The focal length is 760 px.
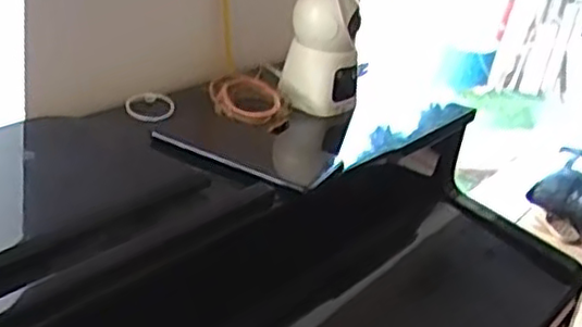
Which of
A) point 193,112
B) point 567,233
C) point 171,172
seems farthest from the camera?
point 567,233

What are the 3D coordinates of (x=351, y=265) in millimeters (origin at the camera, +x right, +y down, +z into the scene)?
(73, 123, 920)

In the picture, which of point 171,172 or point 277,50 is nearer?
point 171,172

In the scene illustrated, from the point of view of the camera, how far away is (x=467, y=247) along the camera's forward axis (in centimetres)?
88.4

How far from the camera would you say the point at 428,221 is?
2.971 feet

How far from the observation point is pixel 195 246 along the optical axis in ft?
1.997

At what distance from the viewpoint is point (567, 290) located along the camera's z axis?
81.1 centimetres

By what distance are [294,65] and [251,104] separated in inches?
2.67

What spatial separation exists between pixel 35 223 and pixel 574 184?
6.496 ft

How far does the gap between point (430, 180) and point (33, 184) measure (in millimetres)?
442

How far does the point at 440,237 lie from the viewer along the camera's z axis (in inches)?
35.84

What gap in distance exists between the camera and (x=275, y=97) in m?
0.757

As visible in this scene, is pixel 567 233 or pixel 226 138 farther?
pixel 567 233

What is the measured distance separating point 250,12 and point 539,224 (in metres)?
1.770

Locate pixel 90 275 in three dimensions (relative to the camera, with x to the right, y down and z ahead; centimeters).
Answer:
(-13.4, 7.5, 51.1)

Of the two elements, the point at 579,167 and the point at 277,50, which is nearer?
the point at 277,50

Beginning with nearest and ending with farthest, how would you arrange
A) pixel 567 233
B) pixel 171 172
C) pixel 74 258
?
pixel 74 258
pixel 171 172
pixel 567 233

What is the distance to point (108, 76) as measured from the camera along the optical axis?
87.0 cm

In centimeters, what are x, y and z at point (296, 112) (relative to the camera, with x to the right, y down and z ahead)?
(0.6, -5.3, 79.6)

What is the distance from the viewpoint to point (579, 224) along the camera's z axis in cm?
235.7

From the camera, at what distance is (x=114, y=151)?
0.653 metres

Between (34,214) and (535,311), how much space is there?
536 mm

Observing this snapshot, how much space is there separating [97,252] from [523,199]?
2155 millimetres
